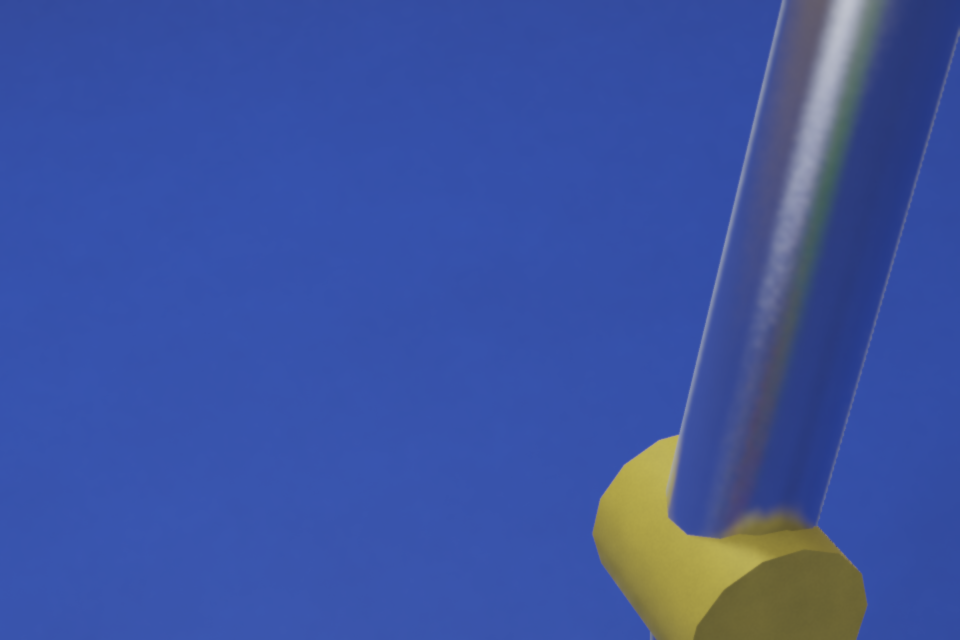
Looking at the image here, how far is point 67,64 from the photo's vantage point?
119.3 cm

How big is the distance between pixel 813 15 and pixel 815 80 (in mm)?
16

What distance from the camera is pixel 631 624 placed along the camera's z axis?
67.0 cm

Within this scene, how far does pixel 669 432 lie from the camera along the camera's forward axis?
2.553 feet

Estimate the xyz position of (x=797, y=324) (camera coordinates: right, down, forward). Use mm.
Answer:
(82, 1, 437)

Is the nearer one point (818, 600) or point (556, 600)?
point (818, 600)

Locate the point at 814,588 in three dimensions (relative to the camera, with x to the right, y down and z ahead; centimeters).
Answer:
(9.3, 7.5, 47.0)

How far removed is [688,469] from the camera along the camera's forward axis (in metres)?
0.47

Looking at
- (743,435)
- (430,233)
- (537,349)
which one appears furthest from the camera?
(430,233)

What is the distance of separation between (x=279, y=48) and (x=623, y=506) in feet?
2.50

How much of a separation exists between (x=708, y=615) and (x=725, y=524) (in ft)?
0.08

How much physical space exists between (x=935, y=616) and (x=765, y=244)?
0.944 feet

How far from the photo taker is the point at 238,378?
0.84 metres

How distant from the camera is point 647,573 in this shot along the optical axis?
483 millimetres

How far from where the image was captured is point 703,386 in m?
0.46

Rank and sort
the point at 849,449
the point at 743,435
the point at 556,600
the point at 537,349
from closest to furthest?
the point at 743,435 → the point at 556,600 → the point at 849,449 → the point at 537,349

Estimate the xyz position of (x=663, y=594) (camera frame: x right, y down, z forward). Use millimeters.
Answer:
(52, 77, 475)

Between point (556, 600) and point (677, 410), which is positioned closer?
point (556, 600)

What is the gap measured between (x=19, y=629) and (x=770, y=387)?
0.37 meters

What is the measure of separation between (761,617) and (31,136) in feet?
2.47

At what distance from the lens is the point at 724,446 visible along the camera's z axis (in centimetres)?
45.9

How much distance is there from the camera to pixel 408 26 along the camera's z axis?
3.991 ft
